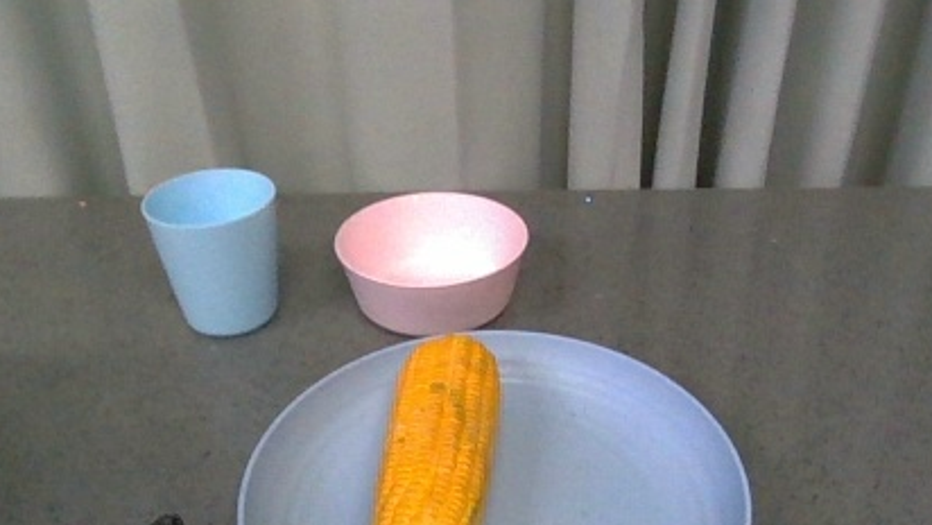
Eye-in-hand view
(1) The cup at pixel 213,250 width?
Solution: 2.6 inches
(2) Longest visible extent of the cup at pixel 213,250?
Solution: 4.2 inches
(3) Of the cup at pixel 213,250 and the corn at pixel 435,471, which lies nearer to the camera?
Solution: the corn
